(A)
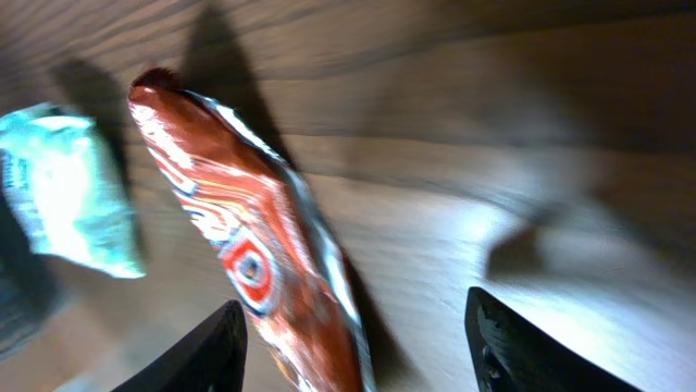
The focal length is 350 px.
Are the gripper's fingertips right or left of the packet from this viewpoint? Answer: right
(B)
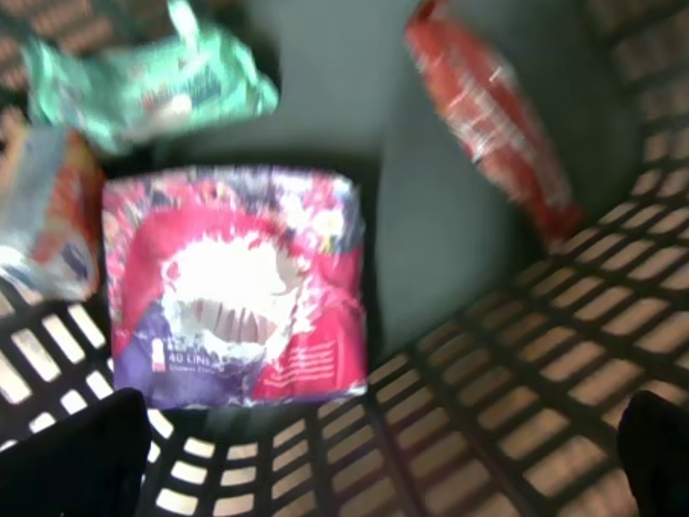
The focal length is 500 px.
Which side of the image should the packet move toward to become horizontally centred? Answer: right
